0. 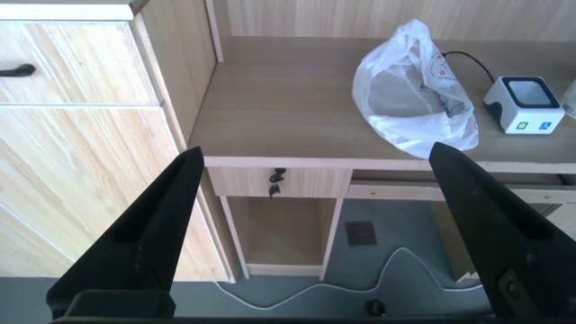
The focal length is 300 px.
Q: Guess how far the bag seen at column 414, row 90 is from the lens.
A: 66.9 cm, roughly.
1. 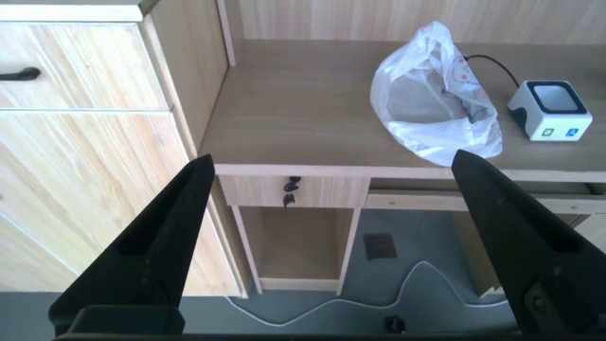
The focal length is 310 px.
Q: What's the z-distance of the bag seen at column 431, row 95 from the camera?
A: The depth is 67.4 cm.
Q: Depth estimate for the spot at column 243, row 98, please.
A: Somewhere near 66.5 cm.
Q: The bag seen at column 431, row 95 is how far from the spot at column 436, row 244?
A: 69.9 cm
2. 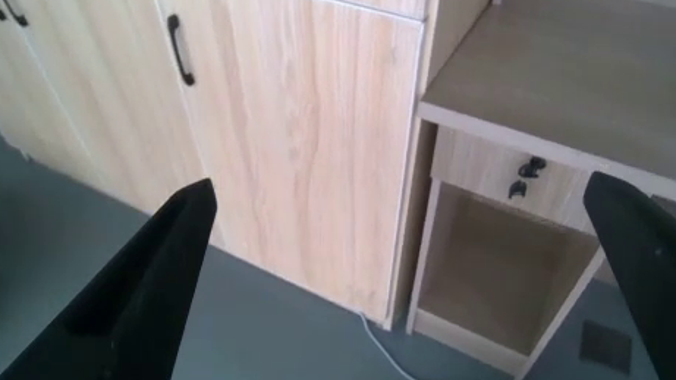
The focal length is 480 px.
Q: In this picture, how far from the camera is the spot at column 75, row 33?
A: 92.9 cm.
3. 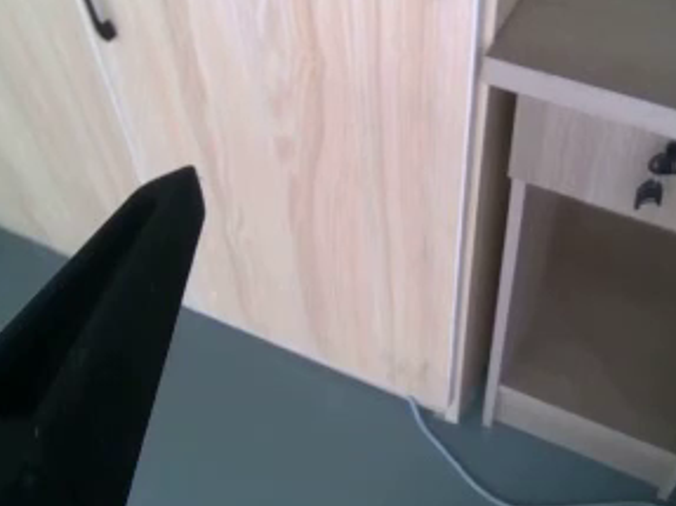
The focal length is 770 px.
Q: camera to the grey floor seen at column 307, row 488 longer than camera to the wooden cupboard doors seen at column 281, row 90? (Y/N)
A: Y
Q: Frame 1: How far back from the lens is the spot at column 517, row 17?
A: The spot at column 517, row 17 sits about 77.4 cm away.
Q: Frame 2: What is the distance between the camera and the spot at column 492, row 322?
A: 103.3 cm from the camera.
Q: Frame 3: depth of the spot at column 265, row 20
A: Maybe 72.2 cm.
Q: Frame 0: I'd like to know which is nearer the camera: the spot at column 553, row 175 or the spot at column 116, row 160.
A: The nearer one is the spot at column 116, row 160.
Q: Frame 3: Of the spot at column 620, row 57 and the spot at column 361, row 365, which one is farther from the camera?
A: The spot at column 361, row 365.
